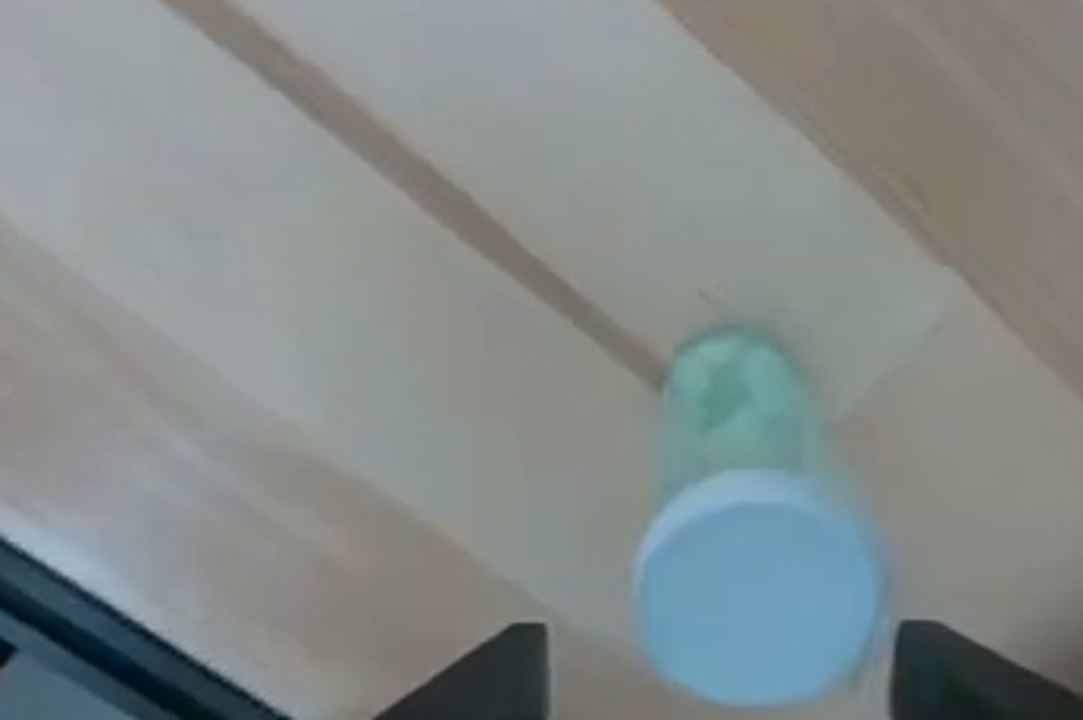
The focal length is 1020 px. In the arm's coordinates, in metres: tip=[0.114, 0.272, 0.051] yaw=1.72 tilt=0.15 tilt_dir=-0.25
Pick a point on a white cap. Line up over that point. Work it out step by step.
White cap: pixel (759, 555)
Going straight down, the gripper lands at: (724, 656)
Offset right in the image ≈ 0.002 m
Offset up in the image ≈ 0.016 m
Image right, in the arm's axes = (cos(yaw), sin(yaw)) = (cos(1.72), sin(1.72)) = (-0.149, 0.989)
Image up, in the arm's axes = (-sin(yaw), cos(yaw)) = (-0.989, -0.149)
Move = offset right · image right + offset up · image up = 0.002 · (-0.149, 0.989) + 0.016 · (-0.989, -0.149) = (-0.016, 0.000) m
Goal = tip + move = (0.114, 0.272) + (-0.016, 0.000) = (0.098, 0.272) m
Distance to move = √((-0.016)² + 0.000²) = 0.016 m
Lined up to begin with (within 0.02 m)? 0.016 < 0.02, so yes
